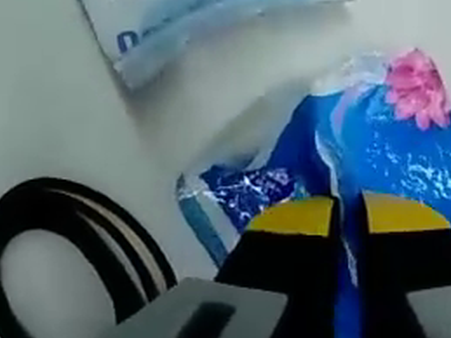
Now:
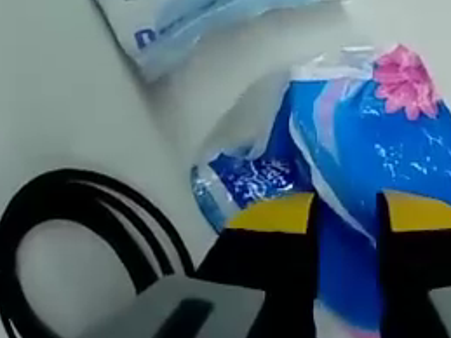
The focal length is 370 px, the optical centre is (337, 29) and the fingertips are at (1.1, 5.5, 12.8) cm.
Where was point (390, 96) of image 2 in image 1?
[400, 102]
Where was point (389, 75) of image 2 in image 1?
[401, 80]
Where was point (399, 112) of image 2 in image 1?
[409, 119]
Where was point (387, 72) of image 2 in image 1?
[400, 76]
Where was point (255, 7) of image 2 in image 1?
[248, 8]
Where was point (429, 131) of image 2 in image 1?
[439, 142]
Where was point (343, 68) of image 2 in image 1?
[361, 74]
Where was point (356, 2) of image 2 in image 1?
[360, 3]
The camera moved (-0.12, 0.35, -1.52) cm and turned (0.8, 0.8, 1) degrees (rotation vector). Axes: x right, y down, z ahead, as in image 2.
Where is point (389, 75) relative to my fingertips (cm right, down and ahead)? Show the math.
Same point in image 1: (401, 80)
Lens distortion: small
With the camera's turn undone = (401, 80) rotated by (-0.8, -0.8, -1) degrees = (397, 84)
Shift in y = 84 − 75 = 9 px, too small to triangulate
Depth ≈ 14.7 cm
Right of the camera = (x − centre x) × depth ÷ focal length = (389 − 337) × 14.7 ÷ 370 = 2.1 cm
Down from the camera = (y − centre y) × depth ÷ focal length = (75 − 29) × 14.7 ÷ 370 = 1.8 cm
Offset = (right, down, depth) − fingertips = (2.1, 1.8, 14.7) − (1.1, 5.5, 12.8) = (1.0, -3.7, 1.9) cm
If I closed now, would that point be between the fingertips? no
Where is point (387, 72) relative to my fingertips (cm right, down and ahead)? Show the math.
Same point in image 1: (400, 76)
Lens distortion: small
With the camera's turn undone = (400, 76) rotated by (-0.8, -0.8, -1) degrees = (396, 80)
Shift in x = 396 − 387 = 9 px, too small to triangulate
Depth ≈ 14.7 cm
Right of the camera = (x − centre x) × depth ÷ focal length = (387 − 337) × 14.7 ÷ 370 = 2.0 cm
Down from the camera = (y − centre y) × depth ÷ focal length = (72 − 29) × 14.7 ÷ 370 = 1.7 cm
Offset = (right, down, depth) − fingertips = (2.0, 1.7, 14.7) − (1.1, 5.5, 12.8) = (0.9, -3.8, 1.9) cm
If I closed now, would that point be between the fingertips? no
